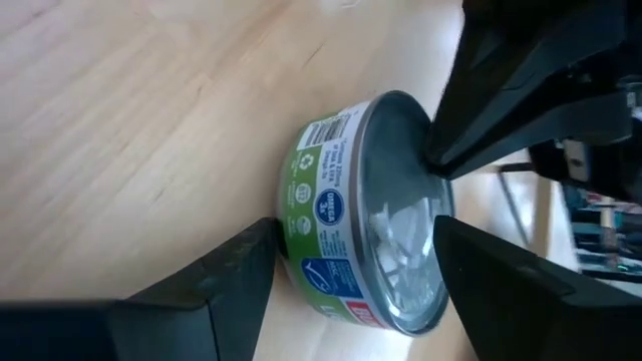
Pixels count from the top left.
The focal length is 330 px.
Input: What translation, sideways and vertical only, points the jaws at the green-edged white printed label at (324, 267), in m?
Output: 0.009 left and 0.004 down
Input: Along the viewing direction, how far away is the green-edged white printed label at (324, 267), in m? Just the number.
Output: 0.100
